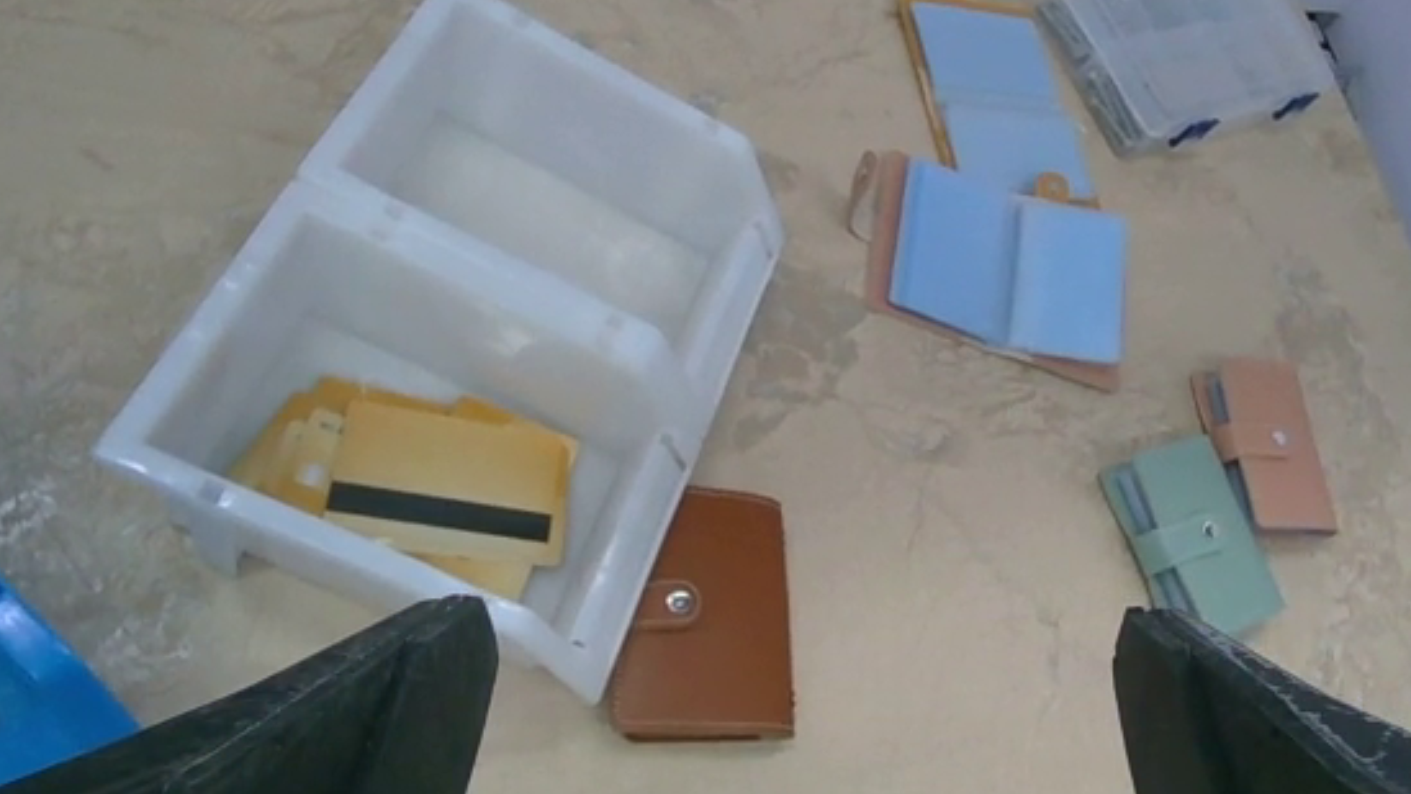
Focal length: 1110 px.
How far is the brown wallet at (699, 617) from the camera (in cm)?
46.7
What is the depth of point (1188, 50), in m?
0.731
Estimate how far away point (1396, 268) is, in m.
0.811
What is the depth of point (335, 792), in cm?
10.4
